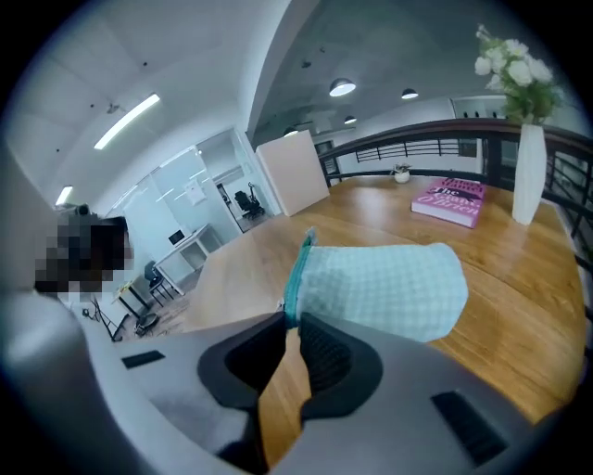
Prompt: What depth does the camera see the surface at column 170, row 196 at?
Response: about 2.229 m

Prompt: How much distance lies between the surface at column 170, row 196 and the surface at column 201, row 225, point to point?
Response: about 0.927 m

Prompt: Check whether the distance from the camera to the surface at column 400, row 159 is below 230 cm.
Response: no

